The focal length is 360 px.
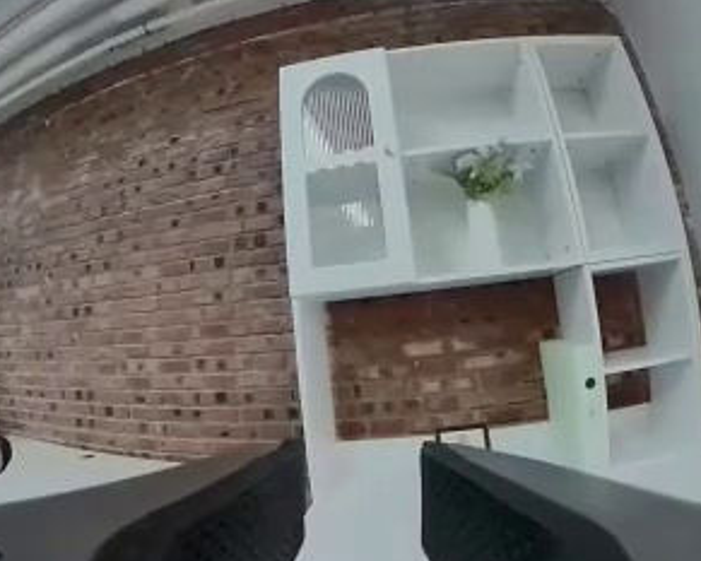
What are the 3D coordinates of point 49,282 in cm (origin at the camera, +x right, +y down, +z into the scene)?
(-140.1, 2.3, 142.5)

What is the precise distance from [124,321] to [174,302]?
10.31 inches

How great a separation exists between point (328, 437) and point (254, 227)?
744 millimetres

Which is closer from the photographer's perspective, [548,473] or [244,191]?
[548,473]

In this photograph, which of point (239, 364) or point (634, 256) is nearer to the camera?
point (634, 256)

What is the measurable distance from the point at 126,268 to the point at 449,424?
52.73 inches

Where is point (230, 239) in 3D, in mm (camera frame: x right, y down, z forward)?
(-436, -147, 1275)

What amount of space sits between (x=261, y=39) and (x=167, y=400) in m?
1.518

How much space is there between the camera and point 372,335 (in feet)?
3.764

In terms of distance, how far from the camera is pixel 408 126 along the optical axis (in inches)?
42.89

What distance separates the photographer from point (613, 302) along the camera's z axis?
0.982 metres

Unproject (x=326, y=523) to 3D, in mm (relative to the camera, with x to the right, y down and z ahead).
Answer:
(-55, 532, 715)

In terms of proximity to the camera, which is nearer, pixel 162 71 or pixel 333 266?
pixel 333 266

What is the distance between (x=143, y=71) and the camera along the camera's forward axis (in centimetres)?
146.9

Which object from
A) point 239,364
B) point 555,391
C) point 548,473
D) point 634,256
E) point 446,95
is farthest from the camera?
point 239,364

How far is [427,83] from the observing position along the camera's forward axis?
101.2 cm

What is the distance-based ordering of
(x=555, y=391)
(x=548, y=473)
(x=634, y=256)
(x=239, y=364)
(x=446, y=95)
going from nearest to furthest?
(x=548, y=473), (x=634, y=256), (x=555, y=391), (x=446, y=95), (x=239, y=364)

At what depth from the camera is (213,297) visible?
4.142ft

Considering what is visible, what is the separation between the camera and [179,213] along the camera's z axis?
4.356 ft

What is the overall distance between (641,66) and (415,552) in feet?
5.709

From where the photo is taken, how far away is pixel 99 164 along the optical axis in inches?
56.74

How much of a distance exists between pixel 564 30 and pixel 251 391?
5.959 ft

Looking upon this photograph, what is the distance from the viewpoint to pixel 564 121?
1027mm
